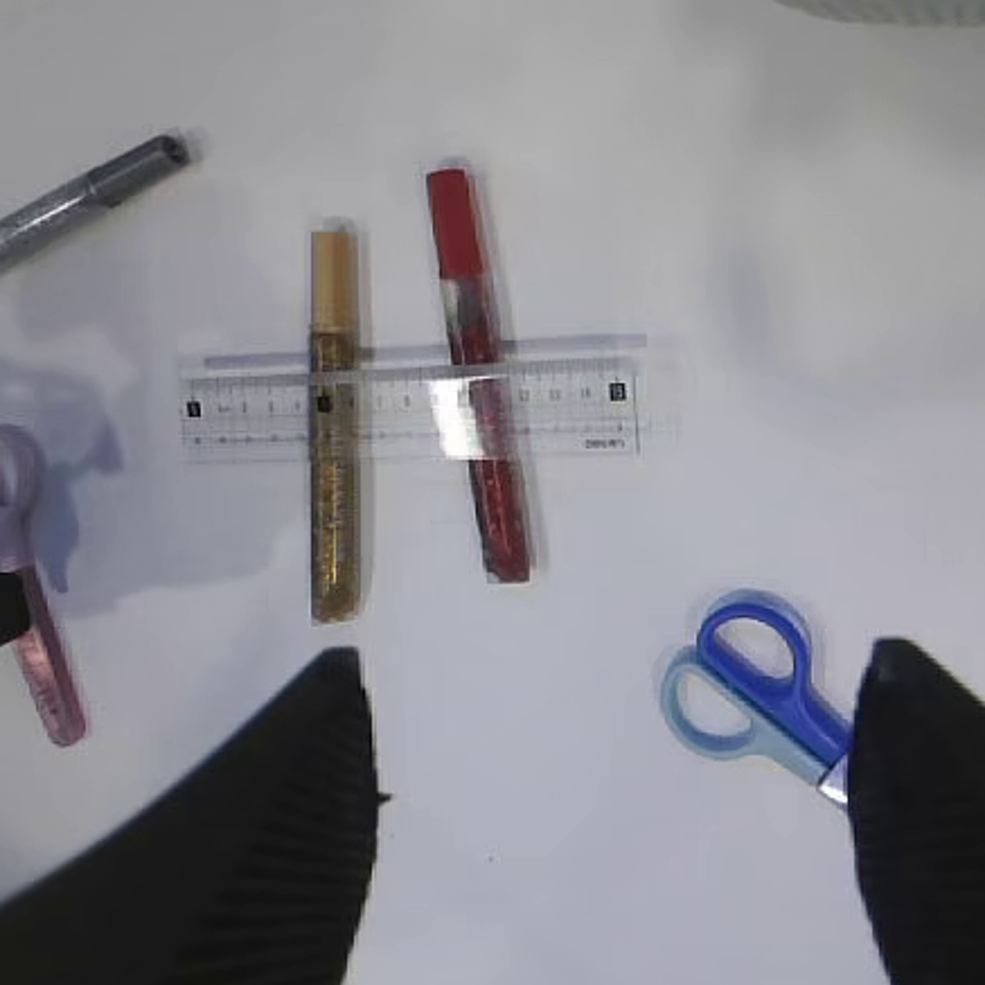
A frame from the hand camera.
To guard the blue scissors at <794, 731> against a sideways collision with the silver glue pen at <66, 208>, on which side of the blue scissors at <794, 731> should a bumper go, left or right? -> left
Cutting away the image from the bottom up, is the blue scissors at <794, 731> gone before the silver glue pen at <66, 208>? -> yes
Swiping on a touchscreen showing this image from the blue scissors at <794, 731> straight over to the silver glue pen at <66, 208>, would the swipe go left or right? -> left
